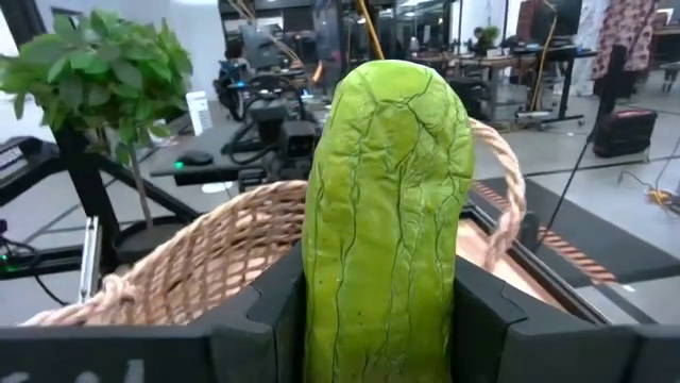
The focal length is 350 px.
[request] does the camera sit more than 1.1 meters from the surface at (x=582, y=303)
Answer in JSON.
[reply] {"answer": false}
[request] depth of the surface at (x=446, y=44) relative to the surface at (x=472, y=157), how much more
(Unit: m) Round it. Answer in JSON.
[reply] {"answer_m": 5.26}
[request] How far is the surface at (x=372, y=185) from where the picture was taken? (Unit: m) Round it. Answer in JSON.
[reply] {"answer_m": 0.07}
[request] What's the depth of the surface at (x=432, y=95) in this frame? (Unit: m) Round it. Answer in JSON.
[reply] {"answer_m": 0.08}
[request] Work out how far the surface at (x=438, y=180) is from the camera's viewpoint. (Unit: m) Round it. Answer in JSON.
[reply] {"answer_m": 0.08}
[request] Measure the surface at (x=438, y=180) to the surface at (x=446, y=44), straight line. (Unit: m) Round it. Answer in JSON.
[reply] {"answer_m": 6.00}
[request] At what distance from the camera does the surface at (x=378, y=265) appear? (Unit: m) Round it. Answer in JSON.
[reply] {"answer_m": 0.08}
